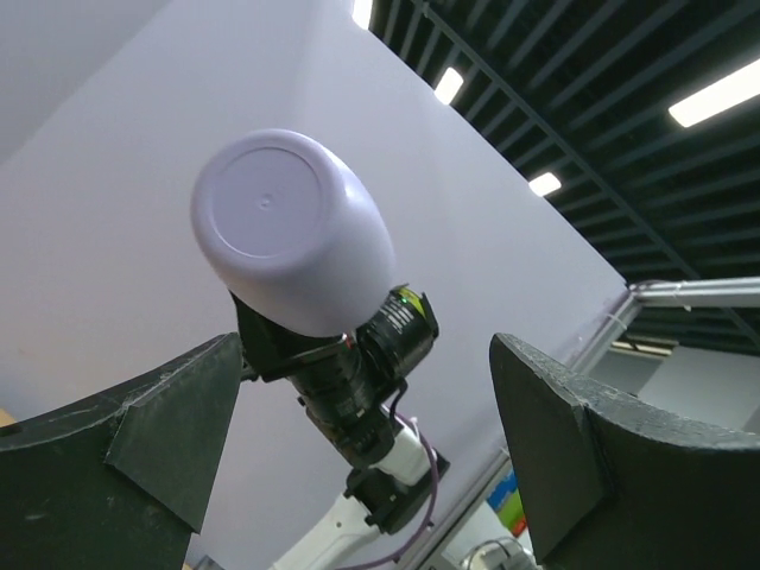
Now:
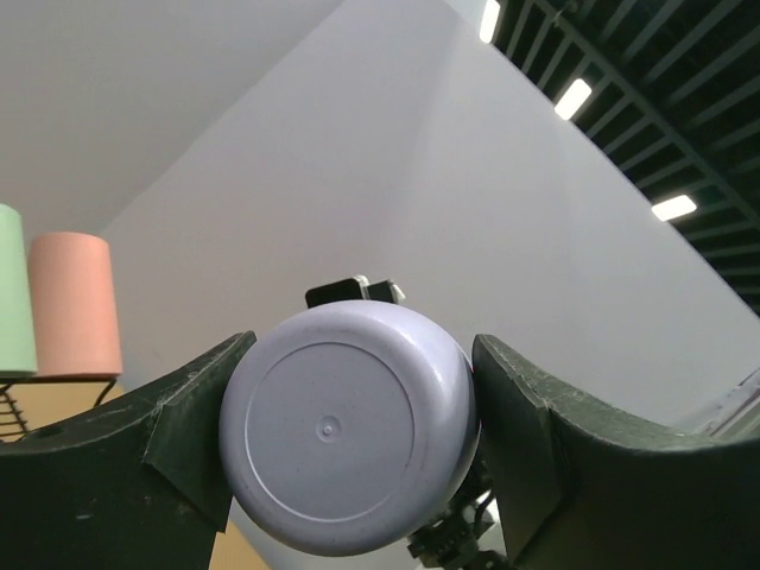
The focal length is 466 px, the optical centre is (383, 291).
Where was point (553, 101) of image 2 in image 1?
[432, 86]
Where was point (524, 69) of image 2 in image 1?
[402, 55]
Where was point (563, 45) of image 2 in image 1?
[434, 34]
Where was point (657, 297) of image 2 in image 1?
[522, 245]
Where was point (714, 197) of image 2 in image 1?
[574, 172]
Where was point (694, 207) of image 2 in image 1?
[559, 182]
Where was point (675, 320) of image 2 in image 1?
[538, 264]
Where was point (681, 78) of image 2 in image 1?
[537, 65]
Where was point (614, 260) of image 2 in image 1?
[483, 215]
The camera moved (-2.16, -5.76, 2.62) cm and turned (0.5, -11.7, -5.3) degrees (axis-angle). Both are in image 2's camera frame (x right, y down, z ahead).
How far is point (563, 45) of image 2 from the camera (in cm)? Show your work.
Match in image 1: (434, 34)
Lens distortion: small
Without the rotation = (434, 34) rotated by (-0.5, 11.7, 5.3) degrees = (558, 37)
Shift in y = 37 - 45 = -8 px, too small to triangulate
Depth ≈ 269.3 cm
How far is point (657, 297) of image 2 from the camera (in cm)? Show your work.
Match in image 1: (522, 245)
Lens distortion: small
Without the rotation = (522, 245) rotated by (-0.5, 11.7, 5.3) degrees = (638, 264)
Shift in y = 264 - 297 = -33 px
Pixels from centre = 264 - 291 = -27 px
Depth = (focal length * move down - pixels from centre * move ahead) / shift = (466 * (-5.76) - (-27) * 2.62) / (-33) = (-2684.16 - (-70.74)) / (-33) = -2613.42 / (-33) = 79.2 cm
